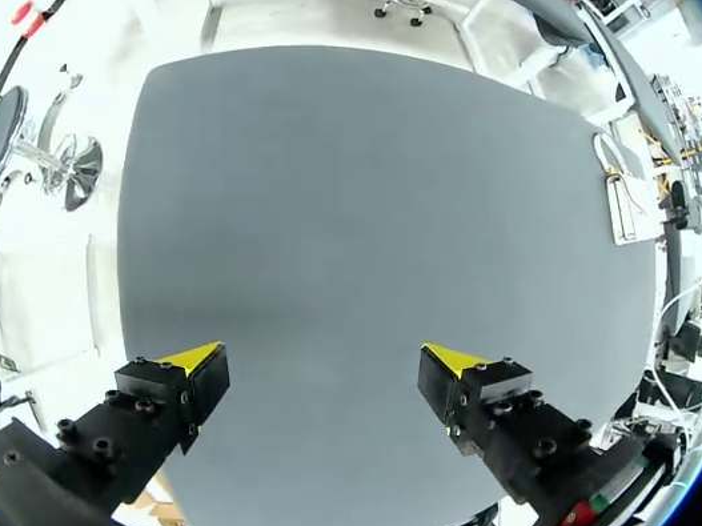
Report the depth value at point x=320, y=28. About 1073 millimeters from the camera.
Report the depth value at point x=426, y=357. About 106 millimeters from the camera.
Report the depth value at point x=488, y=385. About 68 millimeters from the camera.
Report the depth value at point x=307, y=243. About 258 millimeters from the camera.
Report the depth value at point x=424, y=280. About 280 millimeters from the camera.
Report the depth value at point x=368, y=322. About 267 millimeters from the camera.
